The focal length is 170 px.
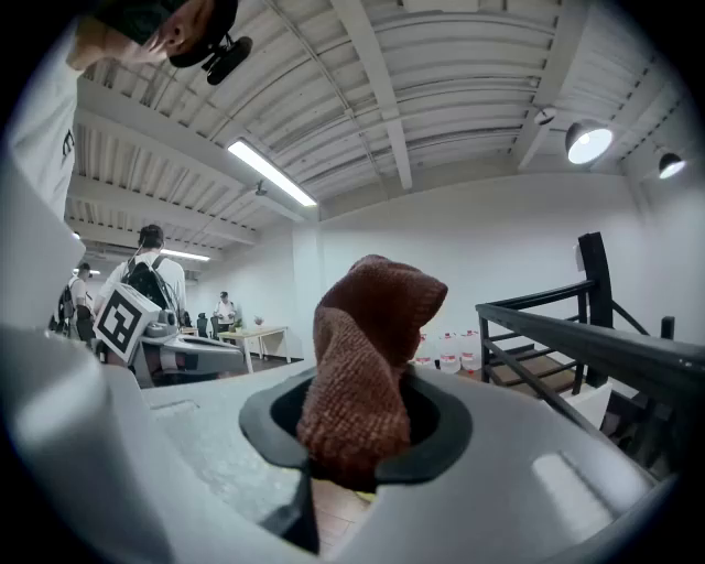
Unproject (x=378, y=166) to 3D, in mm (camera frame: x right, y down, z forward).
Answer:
(358, -1647, 2199)

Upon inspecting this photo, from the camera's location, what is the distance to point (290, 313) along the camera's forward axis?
10.450 ft

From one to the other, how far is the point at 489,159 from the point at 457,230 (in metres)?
1.35

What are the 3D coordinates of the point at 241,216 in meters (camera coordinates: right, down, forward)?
(-2.447, -1.338, 3.117)

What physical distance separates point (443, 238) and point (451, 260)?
33.5 cm

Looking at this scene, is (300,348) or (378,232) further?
(300,348)

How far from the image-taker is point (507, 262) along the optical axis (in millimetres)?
1791

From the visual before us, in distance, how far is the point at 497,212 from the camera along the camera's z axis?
185.1 cm

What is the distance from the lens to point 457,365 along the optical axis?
189.5 centimetres

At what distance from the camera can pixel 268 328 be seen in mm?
3075

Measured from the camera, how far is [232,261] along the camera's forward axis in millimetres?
4257

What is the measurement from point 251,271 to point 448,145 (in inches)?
185.50

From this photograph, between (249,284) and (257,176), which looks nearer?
(257,176)

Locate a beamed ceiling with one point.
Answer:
[441, 99]

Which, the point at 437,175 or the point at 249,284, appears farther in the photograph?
the point at 249,284

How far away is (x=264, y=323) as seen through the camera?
11.388ft

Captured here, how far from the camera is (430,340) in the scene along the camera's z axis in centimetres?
219.9

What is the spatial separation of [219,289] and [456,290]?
20.349ft
